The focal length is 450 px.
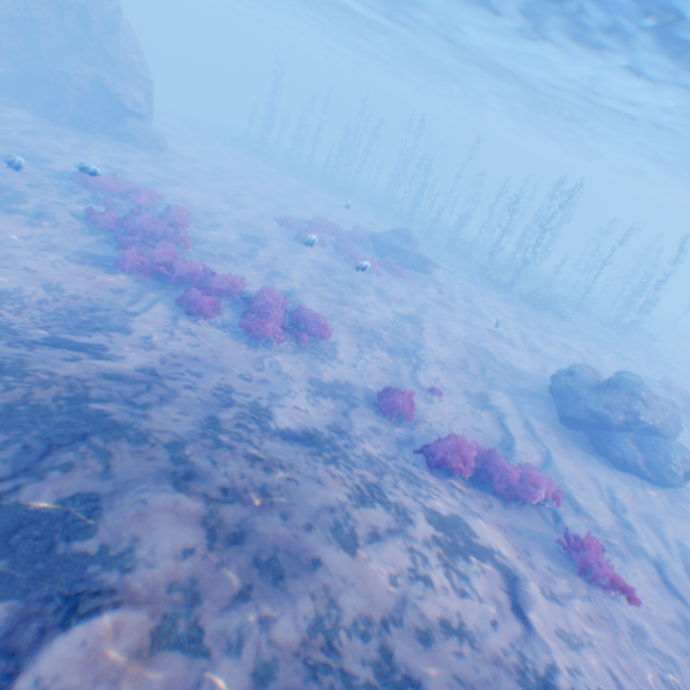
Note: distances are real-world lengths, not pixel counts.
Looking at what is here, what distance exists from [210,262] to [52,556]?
12894 millimetres

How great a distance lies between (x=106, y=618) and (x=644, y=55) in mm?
23869

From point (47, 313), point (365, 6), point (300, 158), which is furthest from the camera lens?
point (300, 158)

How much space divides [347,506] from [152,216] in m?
13.9

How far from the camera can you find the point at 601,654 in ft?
19.5

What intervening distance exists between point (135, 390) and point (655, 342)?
123 feet

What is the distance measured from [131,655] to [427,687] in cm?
262

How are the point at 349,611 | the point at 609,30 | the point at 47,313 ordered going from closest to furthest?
the point at 349,611
the point at 47,313
the point at 609,30

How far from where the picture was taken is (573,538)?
347 inches

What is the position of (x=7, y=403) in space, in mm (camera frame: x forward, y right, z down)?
(5734, -3939, 672)

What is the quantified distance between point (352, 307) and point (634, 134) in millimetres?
28160

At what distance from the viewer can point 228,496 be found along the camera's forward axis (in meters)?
5.29

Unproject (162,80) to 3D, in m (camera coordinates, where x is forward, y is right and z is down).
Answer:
(72.76, -28.47, -41.96)

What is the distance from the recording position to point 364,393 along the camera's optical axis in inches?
467

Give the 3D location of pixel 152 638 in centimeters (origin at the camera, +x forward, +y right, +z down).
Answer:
(377, -148, 229)

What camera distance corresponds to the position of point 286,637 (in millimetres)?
4257

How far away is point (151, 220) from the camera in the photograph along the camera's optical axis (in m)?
15.8

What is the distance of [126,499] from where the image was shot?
4.76m

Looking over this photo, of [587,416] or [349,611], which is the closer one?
[349,611]

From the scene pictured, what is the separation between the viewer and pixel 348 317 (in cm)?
1597

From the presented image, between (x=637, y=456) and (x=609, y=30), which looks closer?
(x=637, y=456)

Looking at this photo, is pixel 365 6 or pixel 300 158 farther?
pixel 300 158

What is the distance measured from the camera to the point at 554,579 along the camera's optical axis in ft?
24.0
